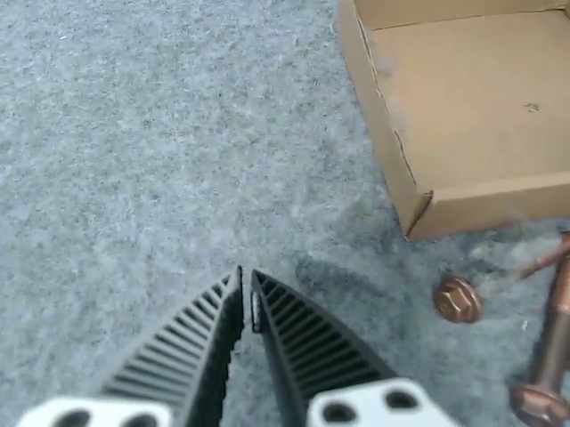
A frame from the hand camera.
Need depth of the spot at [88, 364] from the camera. 0.172 m
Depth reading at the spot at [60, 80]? 0.249 m
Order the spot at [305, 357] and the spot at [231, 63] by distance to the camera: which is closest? The spot at [305, 357]
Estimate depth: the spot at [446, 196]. 0.158 m
